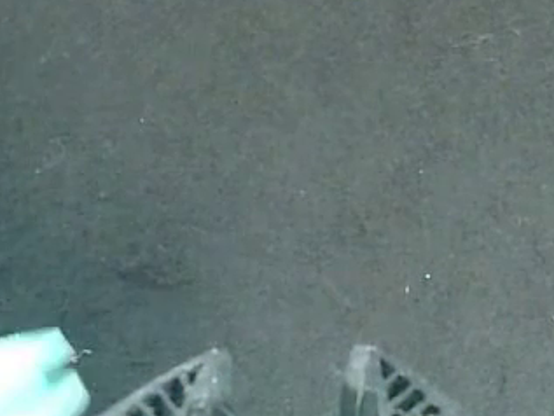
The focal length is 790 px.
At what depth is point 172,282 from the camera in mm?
231

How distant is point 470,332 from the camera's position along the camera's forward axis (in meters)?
0.21

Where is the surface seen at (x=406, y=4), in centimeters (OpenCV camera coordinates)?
(3.9, -6.1, 24.1)

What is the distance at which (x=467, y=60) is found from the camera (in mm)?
234

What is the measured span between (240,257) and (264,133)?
3.8cm

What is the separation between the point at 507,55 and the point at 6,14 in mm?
159

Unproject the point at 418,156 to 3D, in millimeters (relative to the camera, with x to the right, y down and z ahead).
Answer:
(41, -15, 229)

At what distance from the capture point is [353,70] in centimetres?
23.7

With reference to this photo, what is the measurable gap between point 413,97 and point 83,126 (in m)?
0.10

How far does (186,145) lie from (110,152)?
24mm

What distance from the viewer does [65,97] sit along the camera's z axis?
251 mm

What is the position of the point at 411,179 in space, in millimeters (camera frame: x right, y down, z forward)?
(39, -8, 227)

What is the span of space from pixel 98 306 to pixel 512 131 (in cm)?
13.1

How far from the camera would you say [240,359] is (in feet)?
0.73

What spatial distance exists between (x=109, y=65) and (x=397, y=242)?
10.6 cm

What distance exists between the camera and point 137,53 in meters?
0.25

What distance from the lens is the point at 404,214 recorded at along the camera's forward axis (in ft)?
0.74

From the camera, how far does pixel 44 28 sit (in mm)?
258
